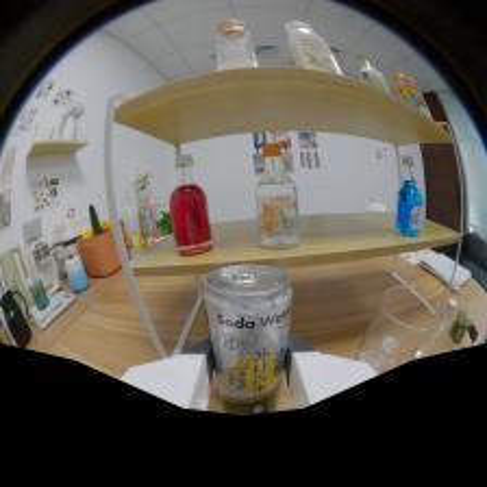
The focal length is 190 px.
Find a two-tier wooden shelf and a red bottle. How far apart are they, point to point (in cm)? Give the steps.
Two-tier wooden shelf: at (327, 242), depth ≈ 17.7 cm
Red bottle: at (190, 218), depth ≈ 17.0 cm
Offset in the image plane ≈ 13.5 cm
Depth offset = 17.7 - 17.0 = 0.7 cm
Total distance = √(offset in the image plane² + depth offset²) = √(13.5² + 0.7²) = 13.5 cm
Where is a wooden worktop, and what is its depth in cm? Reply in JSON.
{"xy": [109, 338], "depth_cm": 25.5}
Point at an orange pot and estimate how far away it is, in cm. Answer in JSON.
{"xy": [101, 253], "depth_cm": 50.2}
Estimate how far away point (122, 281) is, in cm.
49.8
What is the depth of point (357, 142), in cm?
166.0
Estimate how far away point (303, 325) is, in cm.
28.1
